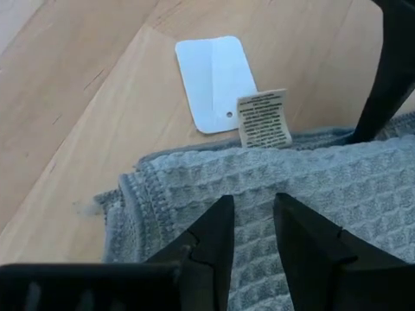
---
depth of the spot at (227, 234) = 8 centimeters
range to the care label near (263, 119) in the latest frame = 14 centimeters
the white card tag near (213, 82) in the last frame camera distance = 14 centimeters
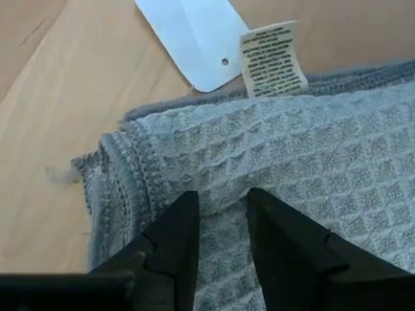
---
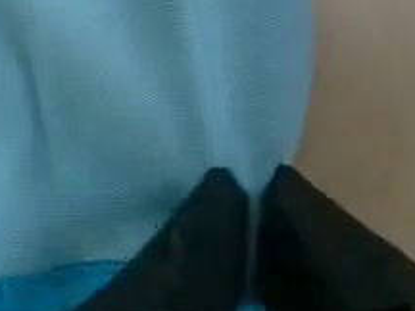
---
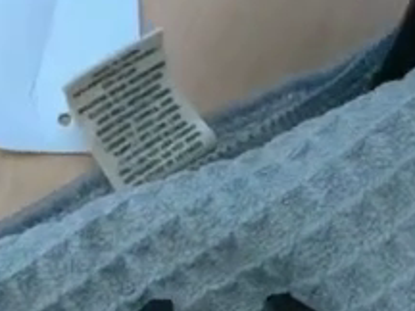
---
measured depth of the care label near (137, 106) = 14 centimeters
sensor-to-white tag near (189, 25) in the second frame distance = 14 centimeters
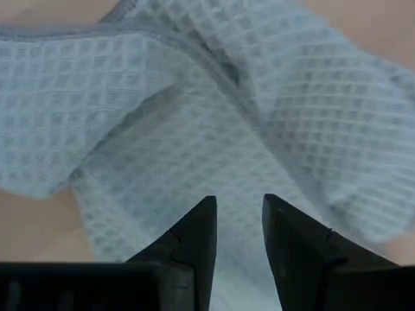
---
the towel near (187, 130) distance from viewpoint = 13 centimeters
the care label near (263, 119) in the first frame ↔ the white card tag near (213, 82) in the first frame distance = 3 centimeters
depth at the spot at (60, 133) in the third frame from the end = 12 centimeters
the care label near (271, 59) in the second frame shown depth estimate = 14 centimeters
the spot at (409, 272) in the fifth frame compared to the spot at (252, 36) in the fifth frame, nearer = the spot at (409, 272) in the fifth frame
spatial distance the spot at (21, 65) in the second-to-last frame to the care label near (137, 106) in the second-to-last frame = 3 centimeters
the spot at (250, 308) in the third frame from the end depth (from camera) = 11 centimeters
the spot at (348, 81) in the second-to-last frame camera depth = 15 centimeters
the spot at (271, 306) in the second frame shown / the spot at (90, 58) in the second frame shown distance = 11 centimeters
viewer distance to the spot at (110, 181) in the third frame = 12 centimeters
